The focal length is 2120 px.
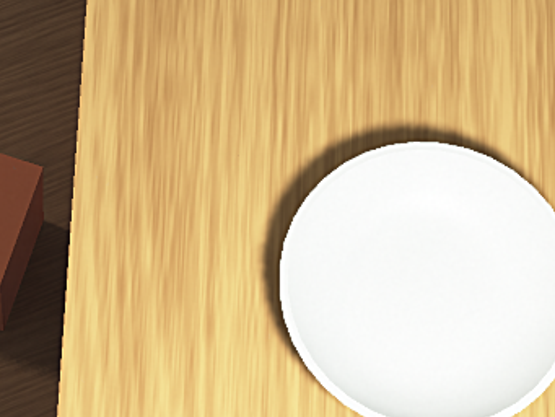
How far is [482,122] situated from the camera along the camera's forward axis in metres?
0.796

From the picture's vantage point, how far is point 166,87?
788 mm

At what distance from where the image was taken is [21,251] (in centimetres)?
98.9

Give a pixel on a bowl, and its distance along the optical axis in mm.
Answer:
(430, 289), 769 mm

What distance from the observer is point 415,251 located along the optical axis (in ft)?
2.537

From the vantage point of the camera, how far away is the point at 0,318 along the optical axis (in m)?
0.998
